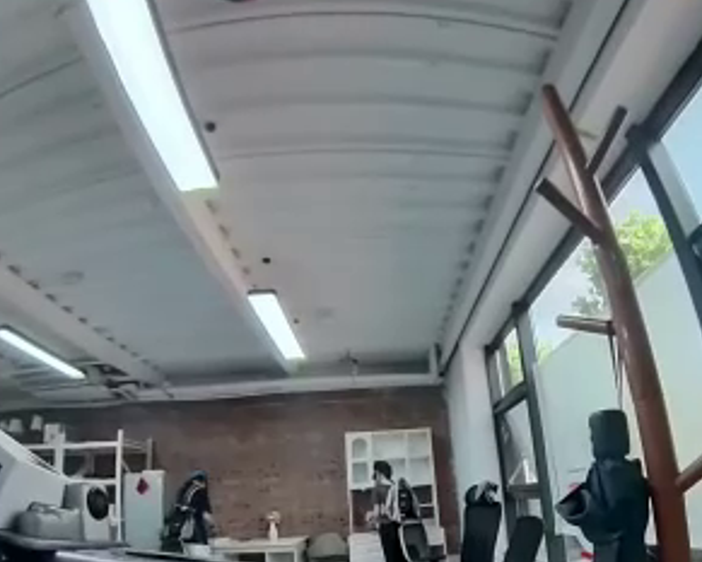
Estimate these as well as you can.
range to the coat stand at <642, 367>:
27 centimeters
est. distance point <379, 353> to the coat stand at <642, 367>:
411 centimeters
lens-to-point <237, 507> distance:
373 centimeters
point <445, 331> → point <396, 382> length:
85 centimeters
